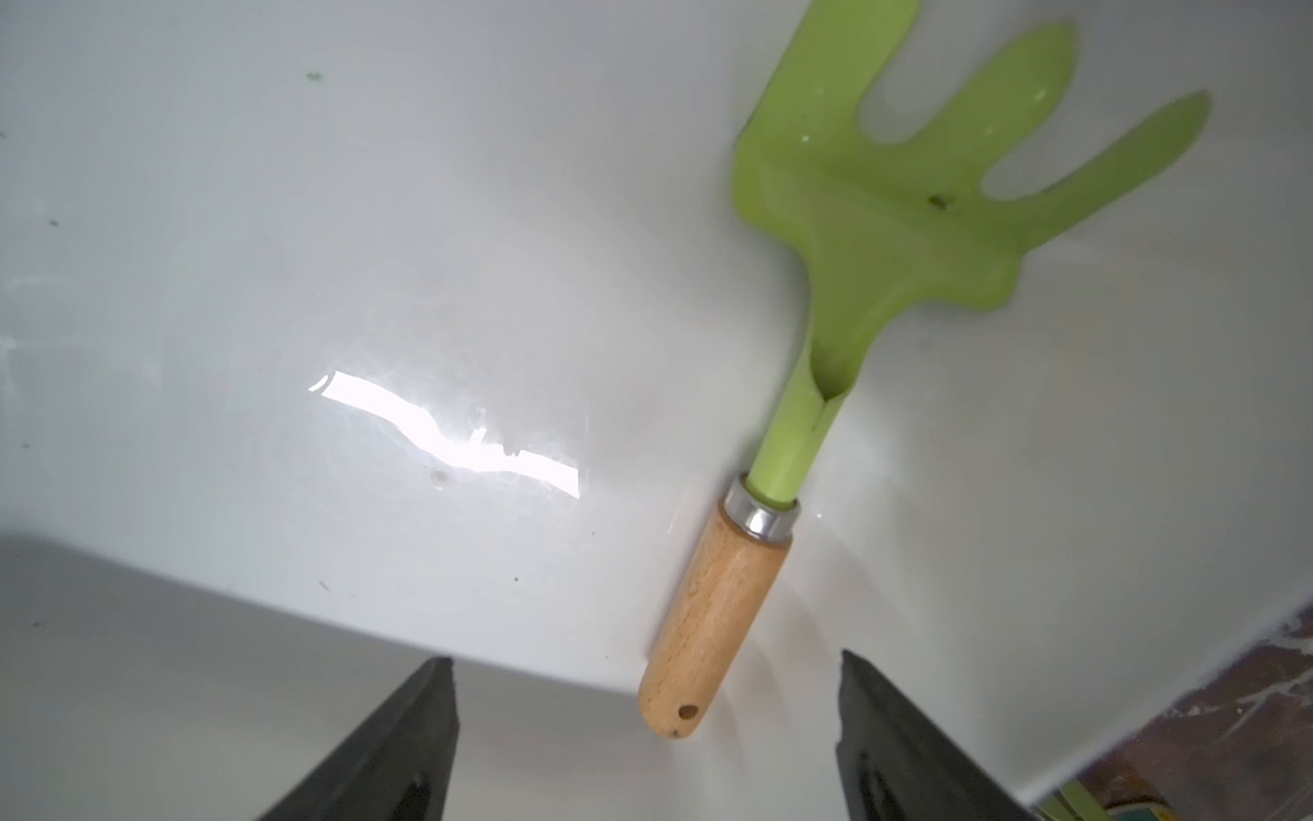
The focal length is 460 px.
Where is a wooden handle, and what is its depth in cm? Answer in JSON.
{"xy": [732, 574], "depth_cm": 12.5}
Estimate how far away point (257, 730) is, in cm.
14.5
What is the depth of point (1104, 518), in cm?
8.7
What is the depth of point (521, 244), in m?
0.102
